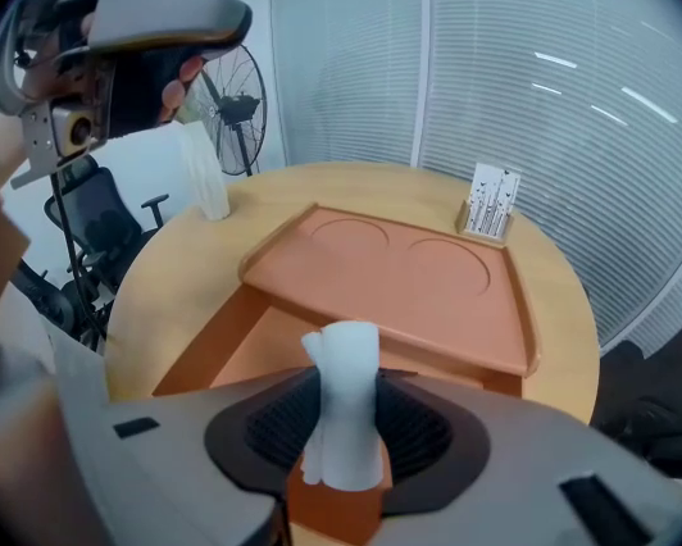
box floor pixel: (258, 347)
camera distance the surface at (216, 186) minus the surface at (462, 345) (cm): 25
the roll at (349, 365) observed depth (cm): 10
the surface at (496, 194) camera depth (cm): 29
